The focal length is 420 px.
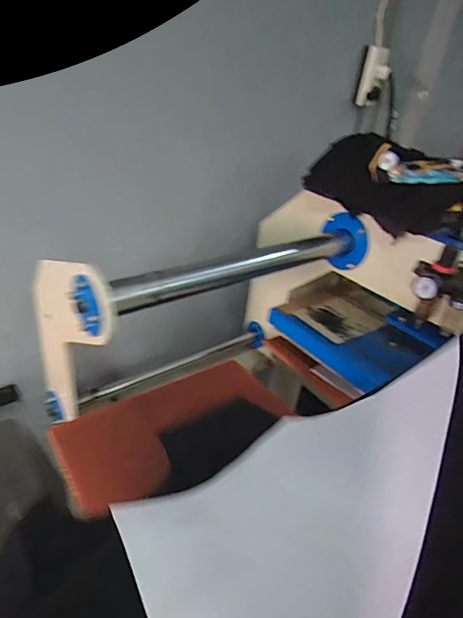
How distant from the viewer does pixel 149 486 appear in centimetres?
72.0

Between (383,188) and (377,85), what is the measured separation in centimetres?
57.2

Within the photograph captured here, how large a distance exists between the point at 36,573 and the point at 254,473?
0.273m

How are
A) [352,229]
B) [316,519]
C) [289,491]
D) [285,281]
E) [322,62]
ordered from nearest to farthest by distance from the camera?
[316,519] → [289,491] → [352,229] → [285,281] → [322,62]

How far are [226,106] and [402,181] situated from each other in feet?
2.434

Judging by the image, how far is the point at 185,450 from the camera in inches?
29.57

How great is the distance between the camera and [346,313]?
38.36 inches

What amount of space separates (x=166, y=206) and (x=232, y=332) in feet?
1.470

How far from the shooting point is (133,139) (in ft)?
4.202

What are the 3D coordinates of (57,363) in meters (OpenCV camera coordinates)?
(-0.337, 0.106, 0.819)

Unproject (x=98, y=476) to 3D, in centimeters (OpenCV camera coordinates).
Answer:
(-22.4, 28.3, 71.4)

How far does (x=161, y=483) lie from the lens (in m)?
0.726

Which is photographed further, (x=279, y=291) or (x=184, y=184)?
(x=184, y=184)

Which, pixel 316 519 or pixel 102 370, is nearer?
pixel 316 519

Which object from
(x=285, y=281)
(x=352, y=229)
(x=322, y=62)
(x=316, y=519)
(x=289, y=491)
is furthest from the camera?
(x=322, y=62)

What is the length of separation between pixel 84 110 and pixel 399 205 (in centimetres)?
96.5

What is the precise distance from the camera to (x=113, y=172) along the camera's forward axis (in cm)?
129.3

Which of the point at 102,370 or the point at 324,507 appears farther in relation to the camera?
the point at 102,370

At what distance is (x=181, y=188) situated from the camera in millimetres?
1306

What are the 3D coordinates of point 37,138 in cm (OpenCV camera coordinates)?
(-57.3, -50.1, 124.9)

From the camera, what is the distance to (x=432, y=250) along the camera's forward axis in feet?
2.430

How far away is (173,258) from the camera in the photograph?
4.444 feet

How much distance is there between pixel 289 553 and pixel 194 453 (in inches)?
16.84
